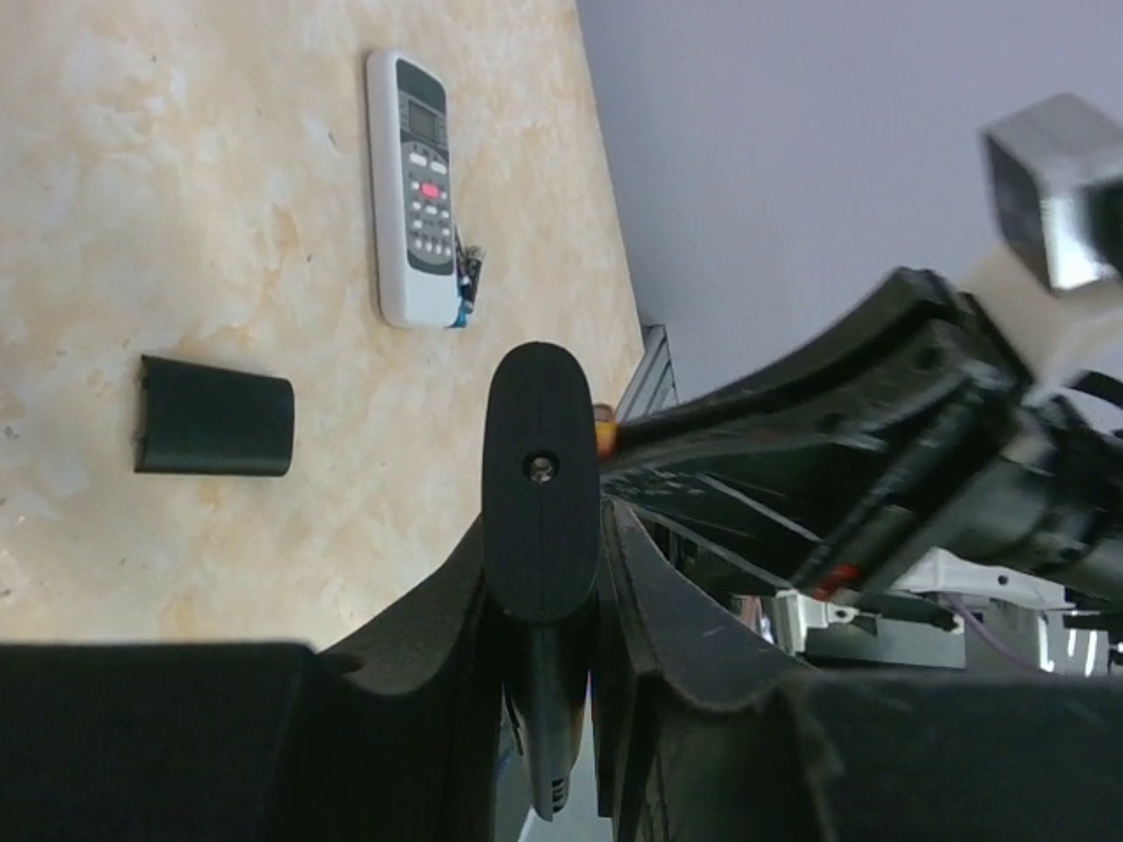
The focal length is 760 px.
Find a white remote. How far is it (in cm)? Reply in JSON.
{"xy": [407, 162], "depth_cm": 37.0}
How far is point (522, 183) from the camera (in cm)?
52.7
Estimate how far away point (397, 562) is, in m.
0.385
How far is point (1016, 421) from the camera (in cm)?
20.8
